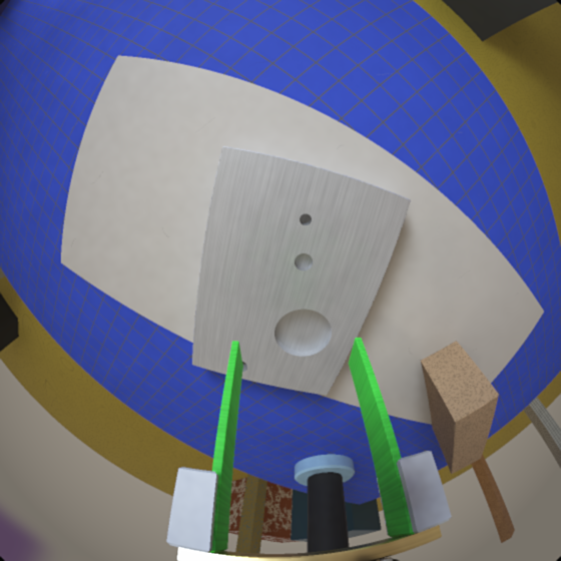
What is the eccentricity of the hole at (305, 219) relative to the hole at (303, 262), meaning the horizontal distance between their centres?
0.028 meters.
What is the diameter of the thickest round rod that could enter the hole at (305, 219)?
0.008 meters.
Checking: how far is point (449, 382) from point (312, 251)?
0.166 meters.
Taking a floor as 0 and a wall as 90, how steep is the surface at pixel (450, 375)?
90 degrees.
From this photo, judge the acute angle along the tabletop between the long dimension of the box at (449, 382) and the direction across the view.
61 degrees.
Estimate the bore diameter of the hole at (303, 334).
0.043 meters.
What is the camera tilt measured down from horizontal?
68 degrees.
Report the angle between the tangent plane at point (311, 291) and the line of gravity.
90 degrees.
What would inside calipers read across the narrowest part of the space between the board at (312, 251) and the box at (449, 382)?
0.086 meters.
